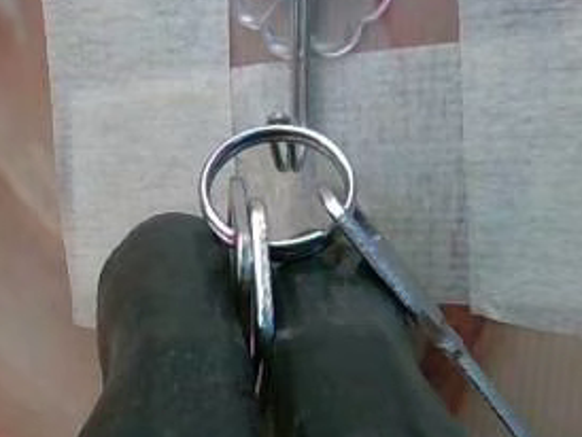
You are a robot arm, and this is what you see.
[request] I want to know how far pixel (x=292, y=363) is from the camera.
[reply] 7.6 cm.
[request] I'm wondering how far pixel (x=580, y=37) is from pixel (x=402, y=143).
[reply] 2.4 cm.
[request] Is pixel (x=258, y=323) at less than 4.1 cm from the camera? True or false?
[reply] False.
